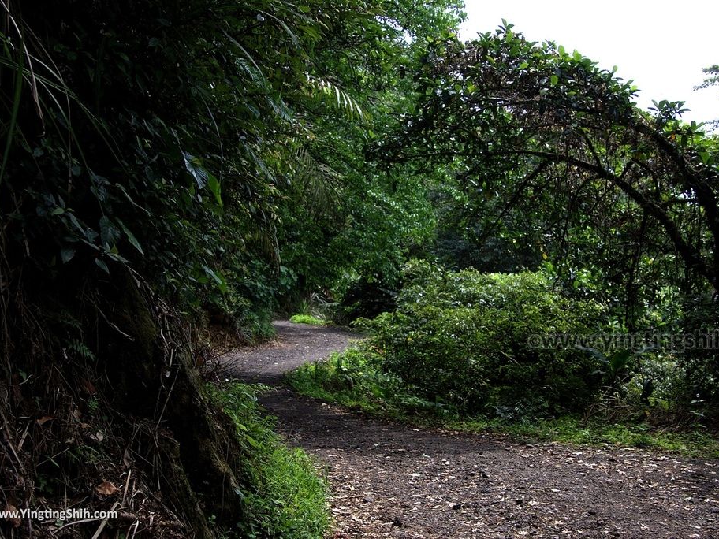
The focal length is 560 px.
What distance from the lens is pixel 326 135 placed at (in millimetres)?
10107

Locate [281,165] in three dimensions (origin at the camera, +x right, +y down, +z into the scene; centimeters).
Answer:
(-68, -91, 490)

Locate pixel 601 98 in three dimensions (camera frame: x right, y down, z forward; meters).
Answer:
(2.63, -1.86, 6.01)

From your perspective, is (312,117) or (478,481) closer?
(478,481)

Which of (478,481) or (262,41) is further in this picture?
(478,481)

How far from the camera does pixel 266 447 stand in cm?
398

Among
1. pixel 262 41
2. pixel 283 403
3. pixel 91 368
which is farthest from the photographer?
pixel 283 403

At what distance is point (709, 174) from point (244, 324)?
446 inches

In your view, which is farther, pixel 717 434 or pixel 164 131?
pixel 717 434

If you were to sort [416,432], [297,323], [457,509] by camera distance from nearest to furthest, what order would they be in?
[457,509] → [416,432] → [297,323]

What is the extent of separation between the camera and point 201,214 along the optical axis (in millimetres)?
3315

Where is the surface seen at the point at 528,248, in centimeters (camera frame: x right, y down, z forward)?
(260, -32, 854)

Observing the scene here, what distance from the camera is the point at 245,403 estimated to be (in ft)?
13.4

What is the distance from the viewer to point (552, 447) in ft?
20.3

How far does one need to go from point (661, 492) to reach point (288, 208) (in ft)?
24.3

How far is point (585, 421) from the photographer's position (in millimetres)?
7201

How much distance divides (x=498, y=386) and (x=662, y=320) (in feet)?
7.94

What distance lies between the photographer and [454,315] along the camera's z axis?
28.0 feet

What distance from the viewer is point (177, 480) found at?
2627 millimetres

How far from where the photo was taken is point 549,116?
6599 millimetres

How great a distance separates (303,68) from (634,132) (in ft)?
14.4

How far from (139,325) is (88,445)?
643 millimetres

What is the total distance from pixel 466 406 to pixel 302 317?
15.7m
